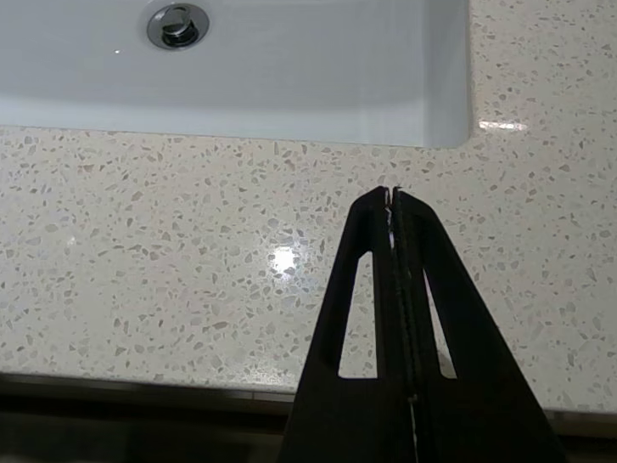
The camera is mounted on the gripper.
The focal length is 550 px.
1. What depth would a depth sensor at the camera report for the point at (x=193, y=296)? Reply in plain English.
About 10.1 inches from the camera.
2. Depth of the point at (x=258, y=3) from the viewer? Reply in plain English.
The depth is 20.4 inches.
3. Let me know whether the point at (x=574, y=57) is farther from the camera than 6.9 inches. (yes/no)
Yes.
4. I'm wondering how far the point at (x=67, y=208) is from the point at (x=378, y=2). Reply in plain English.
About 14.0 inches, straight-line.
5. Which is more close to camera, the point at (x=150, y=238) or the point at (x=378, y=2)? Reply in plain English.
It's the point at (x=150, y=238).
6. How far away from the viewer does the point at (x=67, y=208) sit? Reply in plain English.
Its depth is about 11.1 inches.
